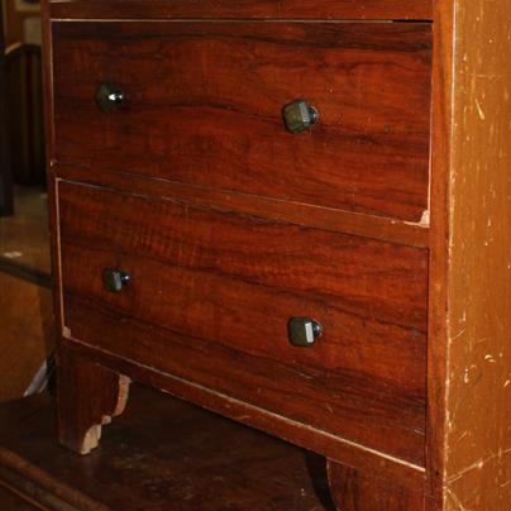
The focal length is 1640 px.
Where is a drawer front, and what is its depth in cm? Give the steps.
Position in the image: (243, 108)
Opposite edges: (56, 87), (428, 125)
Size in the image = sqrt((428 - 56)^2 + (125 - 87)^2) = 374 px
Real size ≈ 33.5 cm
Depth = focal length * real size / size in the image = 1640 * 33.5 / 374 = 146.9 cm
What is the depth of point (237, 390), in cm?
153.4
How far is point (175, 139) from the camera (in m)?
1.563
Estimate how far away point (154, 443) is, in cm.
179.6
